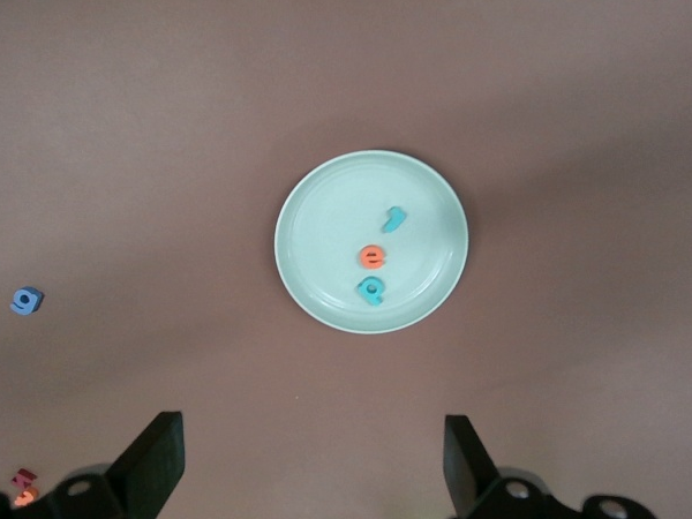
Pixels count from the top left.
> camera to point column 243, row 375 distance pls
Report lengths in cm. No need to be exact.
54
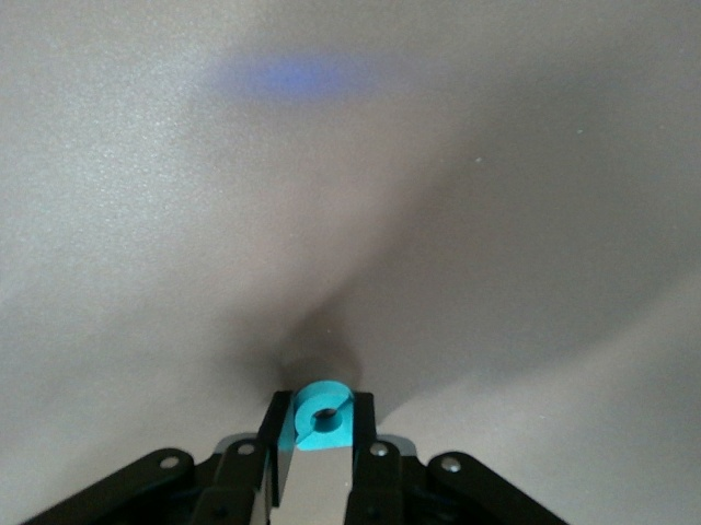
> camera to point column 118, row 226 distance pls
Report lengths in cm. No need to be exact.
13
